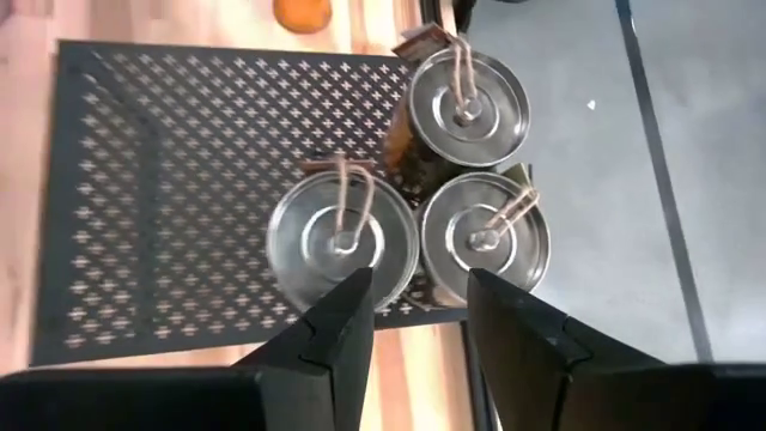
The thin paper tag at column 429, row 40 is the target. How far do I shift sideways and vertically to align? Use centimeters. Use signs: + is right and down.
[1.3, -7.4]
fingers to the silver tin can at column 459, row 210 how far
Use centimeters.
10.4
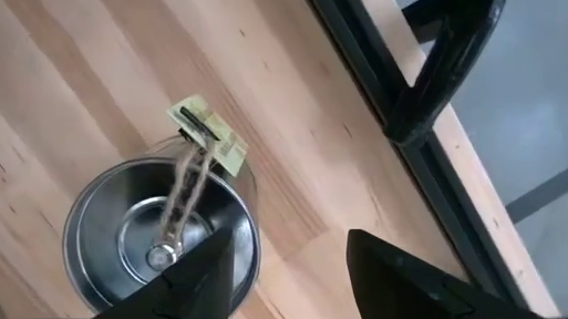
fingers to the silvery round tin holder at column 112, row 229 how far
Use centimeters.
7.4
